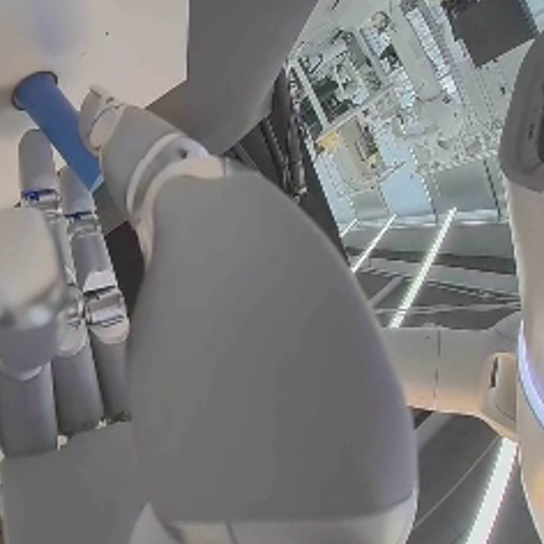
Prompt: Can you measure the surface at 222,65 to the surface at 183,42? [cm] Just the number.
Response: 8.0

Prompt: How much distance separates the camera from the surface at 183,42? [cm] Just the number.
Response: 16.3

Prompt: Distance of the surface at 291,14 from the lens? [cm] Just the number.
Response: 23.8

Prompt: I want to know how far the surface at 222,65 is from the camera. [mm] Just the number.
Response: 237

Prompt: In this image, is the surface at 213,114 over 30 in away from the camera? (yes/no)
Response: no

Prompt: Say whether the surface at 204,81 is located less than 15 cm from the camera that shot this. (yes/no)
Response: no

